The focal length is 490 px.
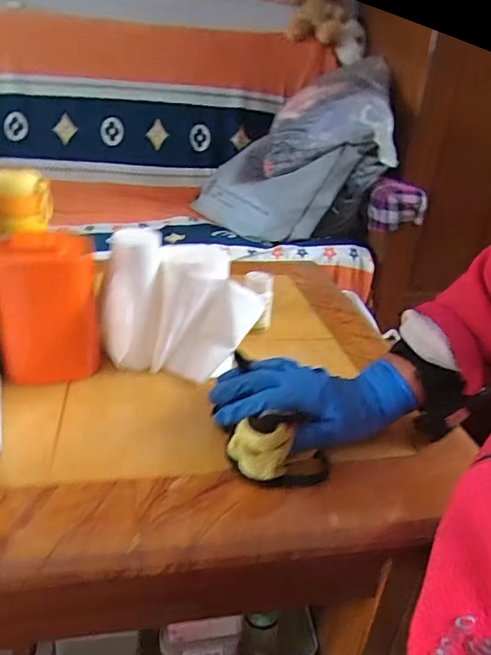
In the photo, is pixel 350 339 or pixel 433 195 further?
pixel 433 195

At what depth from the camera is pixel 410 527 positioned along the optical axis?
1.354 ft

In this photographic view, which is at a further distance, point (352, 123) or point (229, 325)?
point (352, 123)

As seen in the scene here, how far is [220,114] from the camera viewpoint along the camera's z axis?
1.55 meters

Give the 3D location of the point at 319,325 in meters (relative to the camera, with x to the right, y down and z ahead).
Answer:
(0.108, -0.003, 0.713)

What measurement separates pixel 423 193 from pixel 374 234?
162 millimetres

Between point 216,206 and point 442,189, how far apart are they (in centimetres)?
64.3

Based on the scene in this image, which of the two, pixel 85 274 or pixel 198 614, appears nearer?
pixel 198 614

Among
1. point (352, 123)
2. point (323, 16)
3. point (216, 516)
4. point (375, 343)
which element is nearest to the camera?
point (216, 516)

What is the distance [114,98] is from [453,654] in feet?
5.30

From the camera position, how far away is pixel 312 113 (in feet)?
4.35

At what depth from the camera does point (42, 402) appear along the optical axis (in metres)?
0.51

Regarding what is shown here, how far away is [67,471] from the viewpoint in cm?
42.9

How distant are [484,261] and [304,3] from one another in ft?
4.16

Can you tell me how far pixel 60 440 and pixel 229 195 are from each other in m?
1.04

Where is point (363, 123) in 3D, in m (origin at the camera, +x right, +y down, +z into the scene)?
(0.294, -0.507, 1.215)

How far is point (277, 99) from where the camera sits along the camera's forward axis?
1.59 m

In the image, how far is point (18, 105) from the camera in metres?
1.45

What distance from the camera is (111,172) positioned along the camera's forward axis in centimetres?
152.1

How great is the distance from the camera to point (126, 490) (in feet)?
1.36

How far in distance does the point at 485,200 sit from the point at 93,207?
3.787 ft

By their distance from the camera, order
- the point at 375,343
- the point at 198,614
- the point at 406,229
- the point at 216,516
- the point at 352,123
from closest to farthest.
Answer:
the point at 216,516, the point at 198,614, the point at 375,343, the point at 352,123, the point at 406,229

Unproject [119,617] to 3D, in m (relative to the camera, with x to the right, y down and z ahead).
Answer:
(-0.109, 0.251, 0.424)
